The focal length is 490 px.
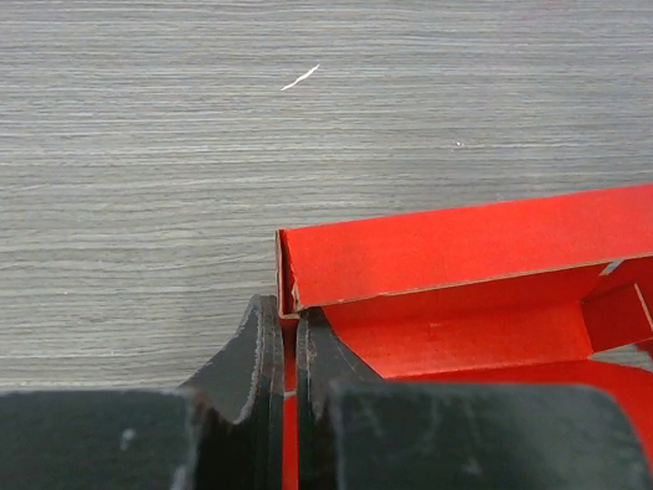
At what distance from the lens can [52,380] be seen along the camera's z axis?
173mm

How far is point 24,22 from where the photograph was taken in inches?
9.63

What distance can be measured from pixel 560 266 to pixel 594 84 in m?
0.187

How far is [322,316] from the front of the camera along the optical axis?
4.89 inches

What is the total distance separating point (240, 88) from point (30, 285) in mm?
131

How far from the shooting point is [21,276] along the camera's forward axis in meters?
0.188

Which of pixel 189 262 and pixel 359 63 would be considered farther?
pixel 359 63

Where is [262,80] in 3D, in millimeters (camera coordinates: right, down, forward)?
(-32, -82, 243)

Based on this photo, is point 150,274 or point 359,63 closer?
point 150,274

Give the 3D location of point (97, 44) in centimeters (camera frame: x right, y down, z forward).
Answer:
(-11.7, -10.3, 24.3)

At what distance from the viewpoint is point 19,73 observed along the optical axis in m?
0.231

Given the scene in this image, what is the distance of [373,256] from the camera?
11.9cm

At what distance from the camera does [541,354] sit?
0.182m

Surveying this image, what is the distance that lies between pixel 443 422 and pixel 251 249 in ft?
0.574

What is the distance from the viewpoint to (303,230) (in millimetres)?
122

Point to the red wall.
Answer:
(289, 365)

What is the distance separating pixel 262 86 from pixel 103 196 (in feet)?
0.307
